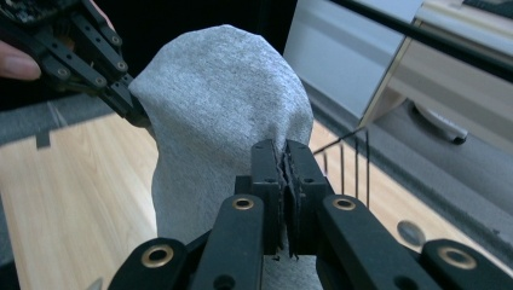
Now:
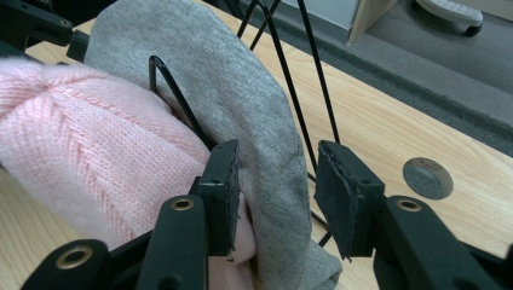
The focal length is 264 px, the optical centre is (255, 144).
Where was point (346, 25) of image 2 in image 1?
[358, 114]
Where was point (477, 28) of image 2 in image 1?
[462, 140]
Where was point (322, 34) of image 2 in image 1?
[338, 117]
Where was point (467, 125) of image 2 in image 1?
[449, 217]
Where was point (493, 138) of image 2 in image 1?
[469, 233]
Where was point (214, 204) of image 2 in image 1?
on the gripper
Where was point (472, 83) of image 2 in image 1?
[455, 183]
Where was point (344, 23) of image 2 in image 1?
[357, 112]
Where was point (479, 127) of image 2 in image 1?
[459, 221]
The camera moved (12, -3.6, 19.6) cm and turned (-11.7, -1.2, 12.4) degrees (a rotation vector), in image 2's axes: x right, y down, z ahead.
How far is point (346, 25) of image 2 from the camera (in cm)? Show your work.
Match in image 1: (358, 114)
Lens distortion: small
Corrected for the turn = (358, 114) rotated by (11.7, 1.2, -12.4) degrees = (355, 33)
Parallax in x = 355 - 346 = 9 px, too small to triangulate
Depth: about 130.2 cm
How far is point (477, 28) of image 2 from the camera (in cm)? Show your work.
Match in image 1: (462, 140)
Lens distortion: small
Corrected for the turn = (462, 140) rotated by (11.7, 1.2, -12.4) degrees = (468, 37)
Parallax in x = 468 - 477 = -9 px, too small to triangulate
Depth: about 134.4 cm
